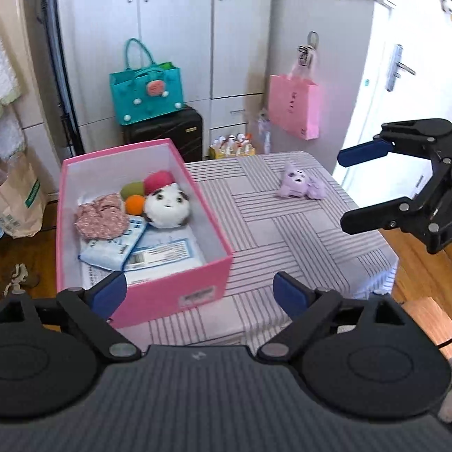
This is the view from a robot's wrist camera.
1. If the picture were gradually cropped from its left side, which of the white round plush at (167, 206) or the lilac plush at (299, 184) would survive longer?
the lilac plush
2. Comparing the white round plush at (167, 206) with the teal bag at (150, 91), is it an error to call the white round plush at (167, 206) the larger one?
yes
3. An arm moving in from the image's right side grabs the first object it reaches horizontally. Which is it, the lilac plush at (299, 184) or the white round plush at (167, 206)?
the lilac plush
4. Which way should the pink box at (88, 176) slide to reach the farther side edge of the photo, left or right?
right
